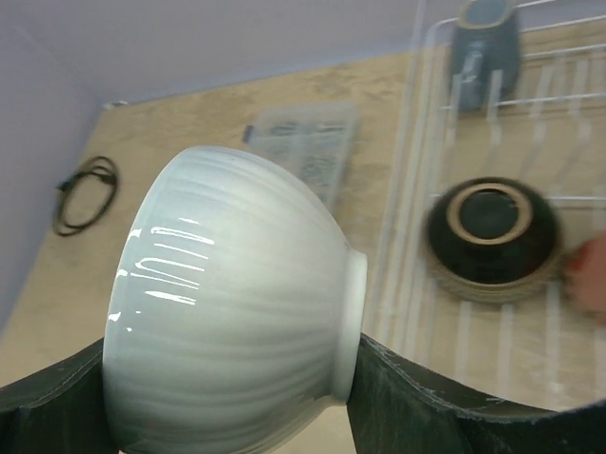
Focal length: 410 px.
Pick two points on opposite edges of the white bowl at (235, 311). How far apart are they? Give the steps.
Physical size ≈ 6.9 cm
Edges: (113, 293), (361, 319)
Apparent size = √((361 - 113)² + (319 - 293)²) = 249 px
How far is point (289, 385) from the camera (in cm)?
10.9
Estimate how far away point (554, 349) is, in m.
0.33
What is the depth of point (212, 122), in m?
0.67
